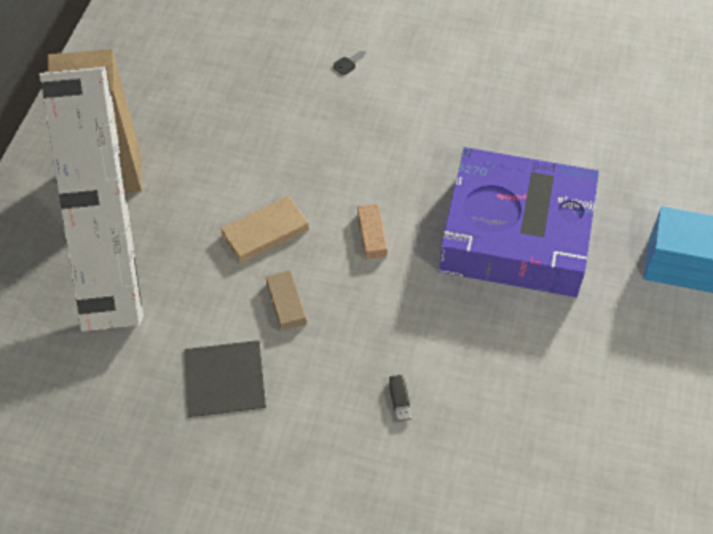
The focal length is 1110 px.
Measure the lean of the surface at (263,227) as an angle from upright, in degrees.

around 90 degrees

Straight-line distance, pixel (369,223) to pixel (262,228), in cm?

around 10 centimetres

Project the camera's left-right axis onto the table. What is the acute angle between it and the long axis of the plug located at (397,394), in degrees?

around 81 degrees

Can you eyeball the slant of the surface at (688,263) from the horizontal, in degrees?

around 89 degrees

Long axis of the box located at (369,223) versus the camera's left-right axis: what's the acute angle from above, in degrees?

around 82 degrees

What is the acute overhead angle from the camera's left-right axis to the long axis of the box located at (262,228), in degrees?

around 31 degrees

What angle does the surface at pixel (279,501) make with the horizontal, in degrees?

around 0 degrees

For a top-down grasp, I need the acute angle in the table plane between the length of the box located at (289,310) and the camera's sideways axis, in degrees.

around 73 degrees

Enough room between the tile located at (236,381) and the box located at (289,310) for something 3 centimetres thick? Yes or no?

no

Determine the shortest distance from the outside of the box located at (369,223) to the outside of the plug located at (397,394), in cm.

around 13 centimetres

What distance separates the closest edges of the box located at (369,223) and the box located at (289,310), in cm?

around 7 centimetres

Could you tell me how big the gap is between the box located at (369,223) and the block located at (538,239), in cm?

around 5 centimetres

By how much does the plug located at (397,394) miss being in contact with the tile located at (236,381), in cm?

around 11 centimetres

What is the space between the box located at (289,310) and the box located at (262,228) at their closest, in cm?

around 3 centimetres

